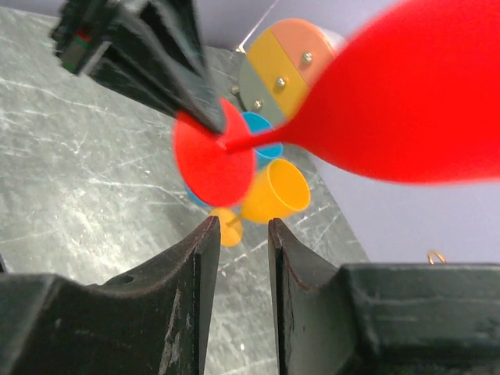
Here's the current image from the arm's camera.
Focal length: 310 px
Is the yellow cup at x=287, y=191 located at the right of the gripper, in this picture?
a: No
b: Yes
b

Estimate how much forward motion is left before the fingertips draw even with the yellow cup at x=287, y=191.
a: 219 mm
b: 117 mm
a

